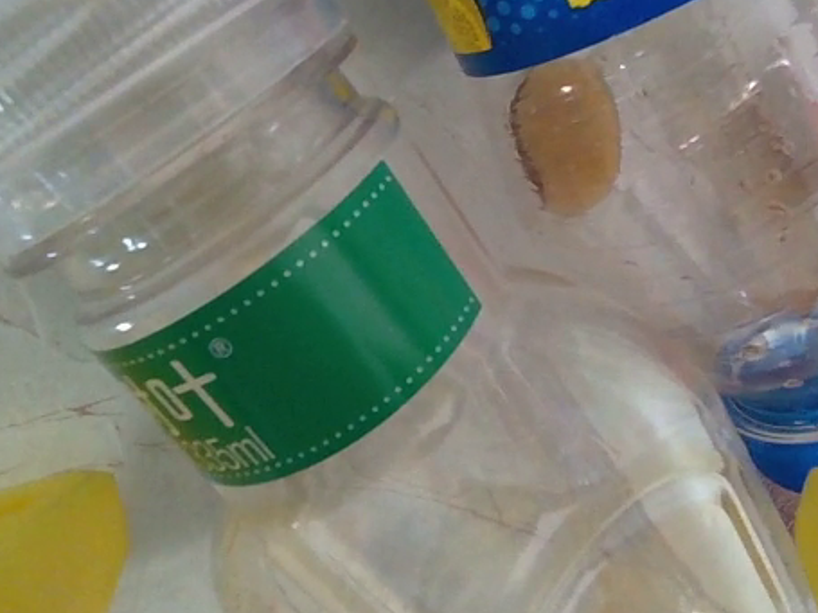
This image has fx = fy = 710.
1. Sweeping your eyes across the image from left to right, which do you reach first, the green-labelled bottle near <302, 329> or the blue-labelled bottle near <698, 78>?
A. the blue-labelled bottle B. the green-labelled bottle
B
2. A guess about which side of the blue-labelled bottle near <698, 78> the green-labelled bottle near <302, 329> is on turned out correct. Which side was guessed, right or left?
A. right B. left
B
